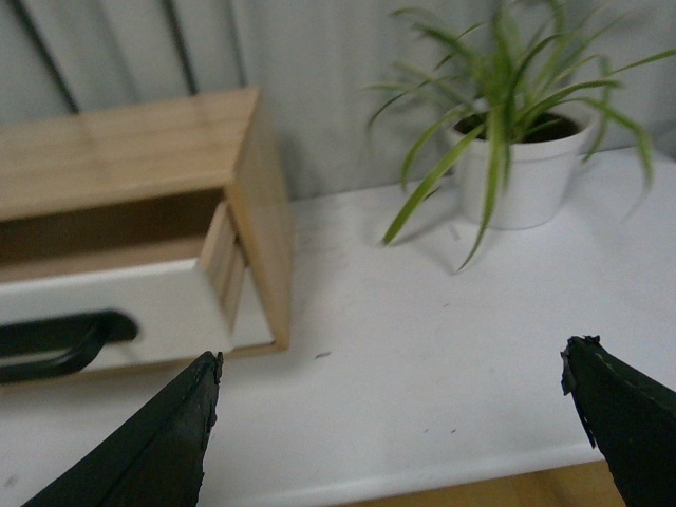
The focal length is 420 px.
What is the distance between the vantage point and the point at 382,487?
32.9 centimetres

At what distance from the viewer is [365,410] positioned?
0.387 m

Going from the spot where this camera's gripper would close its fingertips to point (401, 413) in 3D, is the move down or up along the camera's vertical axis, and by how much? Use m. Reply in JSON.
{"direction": "down", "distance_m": 0.118}

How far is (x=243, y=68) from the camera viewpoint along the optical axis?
588mm

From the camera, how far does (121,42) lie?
556 millimetres

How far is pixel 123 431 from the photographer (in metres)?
0.073

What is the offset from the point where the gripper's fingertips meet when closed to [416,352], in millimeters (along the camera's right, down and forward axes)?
(73, 75, 335)

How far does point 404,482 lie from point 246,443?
0.141 metres

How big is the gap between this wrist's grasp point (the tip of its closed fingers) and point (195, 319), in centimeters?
20.7

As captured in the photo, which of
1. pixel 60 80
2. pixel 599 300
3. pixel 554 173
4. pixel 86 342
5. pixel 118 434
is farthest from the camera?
pixel 60 80

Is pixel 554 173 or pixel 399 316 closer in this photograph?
pixel 399 316

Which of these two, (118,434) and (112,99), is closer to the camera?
(118,434)

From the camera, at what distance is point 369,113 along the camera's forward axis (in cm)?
64.4

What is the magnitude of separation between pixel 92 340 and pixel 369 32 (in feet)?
1.696

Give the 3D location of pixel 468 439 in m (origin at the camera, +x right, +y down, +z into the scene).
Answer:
(0.109, 0.153, 0.352)

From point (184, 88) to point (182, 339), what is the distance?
0.444 m

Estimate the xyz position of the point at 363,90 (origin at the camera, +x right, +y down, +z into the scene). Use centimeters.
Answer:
(3.8, -25.0, 62.2)

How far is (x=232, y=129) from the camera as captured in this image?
0.411 meters

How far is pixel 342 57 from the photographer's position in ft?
1.942

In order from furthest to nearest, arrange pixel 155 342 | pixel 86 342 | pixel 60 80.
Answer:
pixel 60 80
pixel 155 342
pixel 86 342

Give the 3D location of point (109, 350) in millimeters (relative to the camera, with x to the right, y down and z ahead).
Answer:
(-159, 64, 290)

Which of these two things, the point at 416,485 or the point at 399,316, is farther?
the point at 399,316

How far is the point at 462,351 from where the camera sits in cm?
42.8

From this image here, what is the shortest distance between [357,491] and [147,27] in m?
0.595

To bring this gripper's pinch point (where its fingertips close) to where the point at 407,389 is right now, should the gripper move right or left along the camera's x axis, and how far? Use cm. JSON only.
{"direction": "right", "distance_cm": 5.7}

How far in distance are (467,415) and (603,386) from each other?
312 mm

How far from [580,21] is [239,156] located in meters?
0.520
